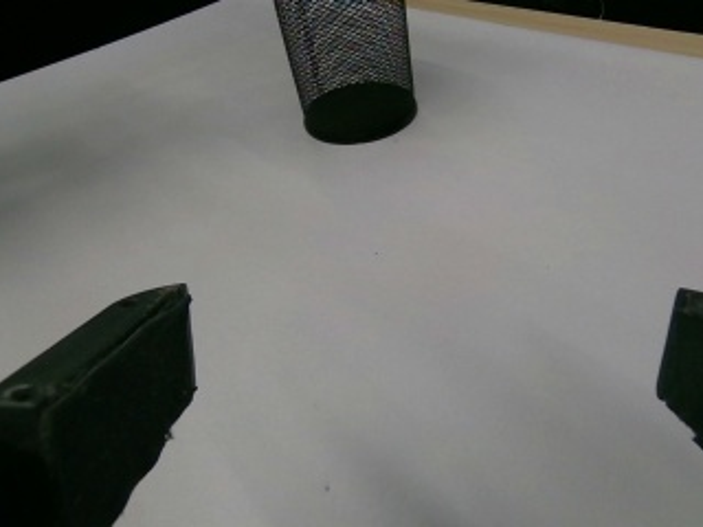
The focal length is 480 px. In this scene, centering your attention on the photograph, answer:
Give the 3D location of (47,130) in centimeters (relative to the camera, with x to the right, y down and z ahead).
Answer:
(-26.5, -11.6, 43.0)

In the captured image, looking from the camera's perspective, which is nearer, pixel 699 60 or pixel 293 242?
pixel 293 242

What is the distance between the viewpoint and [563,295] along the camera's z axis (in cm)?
20.3

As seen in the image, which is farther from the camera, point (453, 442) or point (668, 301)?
point (668, 301)

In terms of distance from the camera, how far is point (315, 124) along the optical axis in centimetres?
32.8

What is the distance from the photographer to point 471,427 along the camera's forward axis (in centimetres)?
17.0

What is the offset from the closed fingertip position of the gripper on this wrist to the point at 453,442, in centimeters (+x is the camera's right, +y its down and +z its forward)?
(2.2, 5.7, 5.6)

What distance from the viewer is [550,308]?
20.0cm

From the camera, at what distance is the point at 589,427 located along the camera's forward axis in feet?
0.529

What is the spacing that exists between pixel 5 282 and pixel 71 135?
181 mm

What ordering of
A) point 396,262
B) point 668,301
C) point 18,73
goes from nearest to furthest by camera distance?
point 668,301, point 396,262, point 18,73

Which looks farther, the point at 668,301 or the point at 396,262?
the point at 396,262

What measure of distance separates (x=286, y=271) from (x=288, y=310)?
0.027 meters

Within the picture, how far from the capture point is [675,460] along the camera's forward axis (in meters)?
0.148

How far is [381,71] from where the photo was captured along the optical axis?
0.302 meters

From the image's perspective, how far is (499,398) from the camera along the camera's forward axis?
6.92 inches

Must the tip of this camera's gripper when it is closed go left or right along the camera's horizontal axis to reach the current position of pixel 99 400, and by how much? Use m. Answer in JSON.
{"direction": "left", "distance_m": 0.048}

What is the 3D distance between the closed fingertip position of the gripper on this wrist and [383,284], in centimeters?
11.7

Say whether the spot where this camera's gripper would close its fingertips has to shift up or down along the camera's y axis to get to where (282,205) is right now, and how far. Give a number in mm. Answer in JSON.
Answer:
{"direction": "up", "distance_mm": 41}

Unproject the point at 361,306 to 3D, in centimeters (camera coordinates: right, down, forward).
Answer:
(0.5, 2.0, 22.2)

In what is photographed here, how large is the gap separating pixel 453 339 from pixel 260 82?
1.047ft

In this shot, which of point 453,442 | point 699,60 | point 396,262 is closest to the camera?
point 453,442

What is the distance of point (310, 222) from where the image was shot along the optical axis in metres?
0.272

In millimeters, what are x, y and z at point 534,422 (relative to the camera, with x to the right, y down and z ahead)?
(66, 57, 167)

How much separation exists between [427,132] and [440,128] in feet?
0.033

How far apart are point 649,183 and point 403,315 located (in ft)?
0.499

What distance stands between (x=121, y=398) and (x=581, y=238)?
21.3 cm
